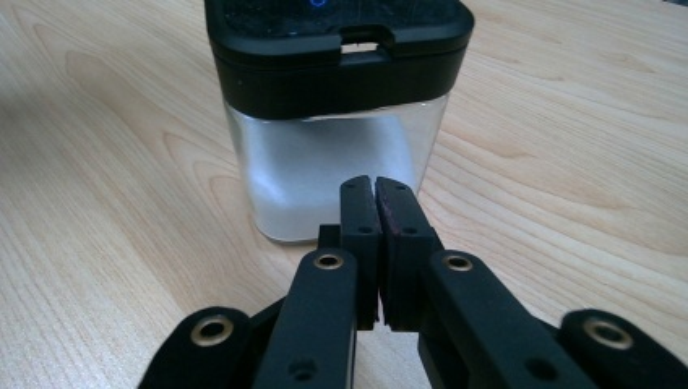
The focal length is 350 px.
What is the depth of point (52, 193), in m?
0.160
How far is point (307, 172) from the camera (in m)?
0.118
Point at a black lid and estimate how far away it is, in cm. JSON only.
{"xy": [278, 38], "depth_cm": 8.4}
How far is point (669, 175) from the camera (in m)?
0.184
